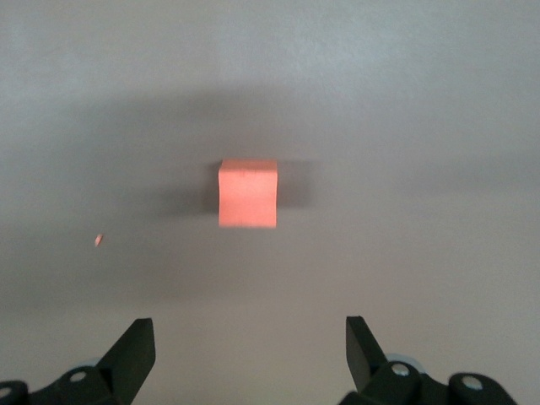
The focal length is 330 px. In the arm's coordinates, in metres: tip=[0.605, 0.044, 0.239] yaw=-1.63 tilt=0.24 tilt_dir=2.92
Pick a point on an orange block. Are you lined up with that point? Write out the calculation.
Orange block: pixel (248, 181)
Where the gripper would land: (266, 198)
Offset right in the picture ≈ -0.018 m
Offset up in the picture ≈ 0.018 m
Picture right, in the arm's axes = (cos(yaw), sin(yaw)) = (cos(-1.63), sin(-1.63)) = (-0.059, -0.998)
Picture up, in the arm's axes = (-sin(yaw), cos(yaw)) = (0.998, -0.059)
Move = offset right × picture right + offset up × picture up = -0.018 × (-0.059, -0.998) + 0.018 × (0.998, -0.059) = (0.019, 0.017) m
Goal = tip + move = (0.605, 0.044) + (0.019, 0.017) = (0.624, 0.061) m
Distance to move = √(0.019² + 0.017²) = 0.025 m
Lined up (within 0.02 m)? 0.025 ≥ 0.02, so no
